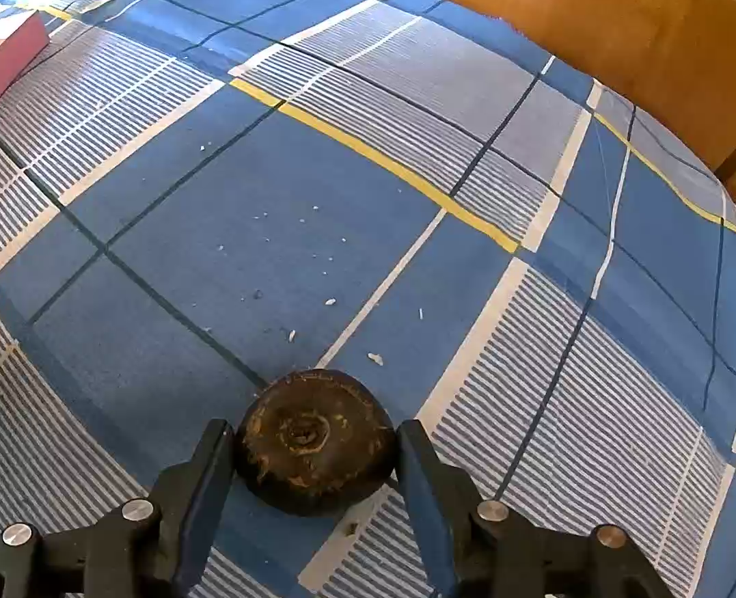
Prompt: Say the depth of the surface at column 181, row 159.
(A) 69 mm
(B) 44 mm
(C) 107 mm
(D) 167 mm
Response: D

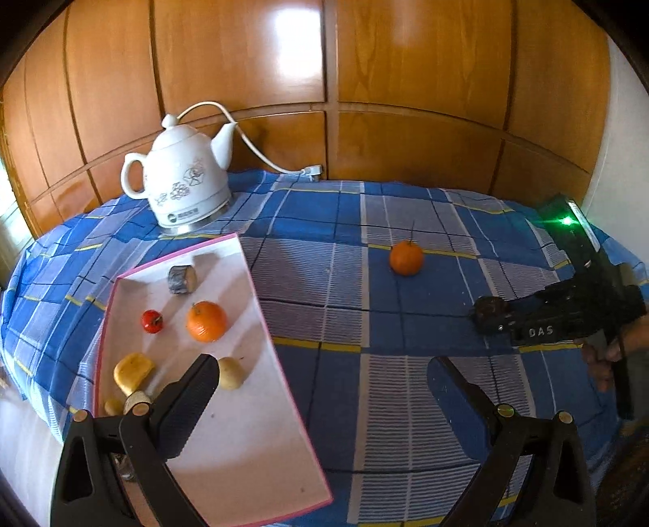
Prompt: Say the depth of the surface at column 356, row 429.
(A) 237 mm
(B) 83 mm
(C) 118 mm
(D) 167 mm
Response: D

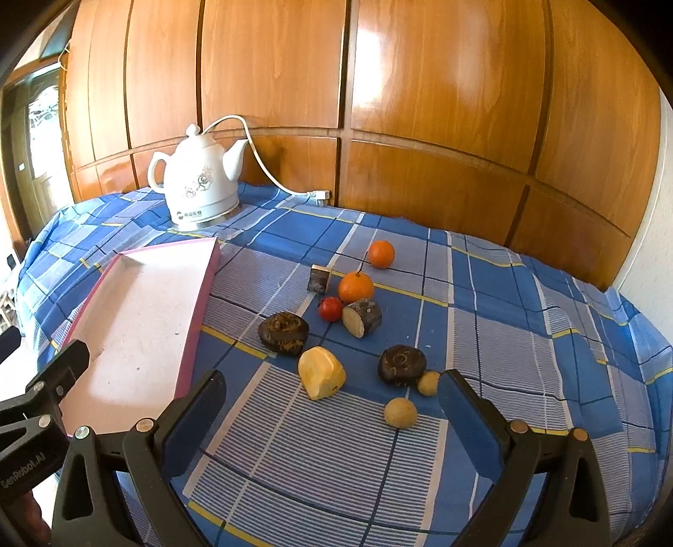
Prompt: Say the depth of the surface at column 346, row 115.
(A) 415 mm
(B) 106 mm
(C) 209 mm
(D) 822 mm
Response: A

